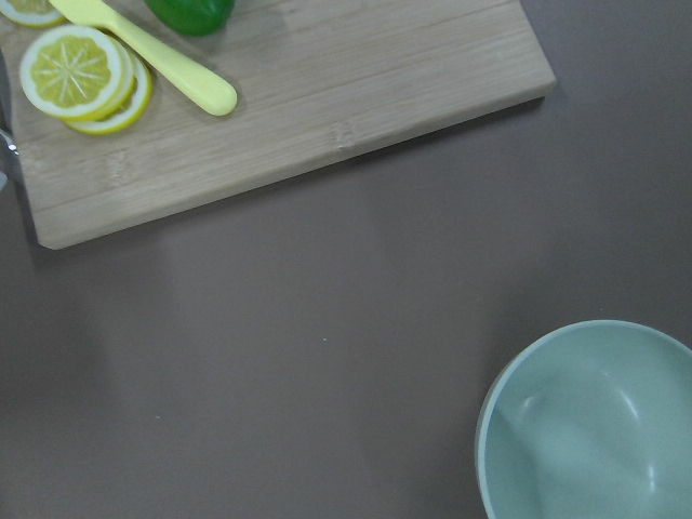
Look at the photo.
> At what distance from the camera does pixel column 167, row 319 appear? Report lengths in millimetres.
296 millimetres
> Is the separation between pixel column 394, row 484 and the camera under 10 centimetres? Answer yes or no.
no
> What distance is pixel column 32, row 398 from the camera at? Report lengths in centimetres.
28.4 centimetres
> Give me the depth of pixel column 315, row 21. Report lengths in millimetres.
319 millimetres
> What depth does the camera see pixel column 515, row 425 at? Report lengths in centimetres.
29.2 centimetres
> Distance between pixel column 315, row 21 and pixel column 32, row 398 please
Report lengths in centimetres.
28.2 centimetres
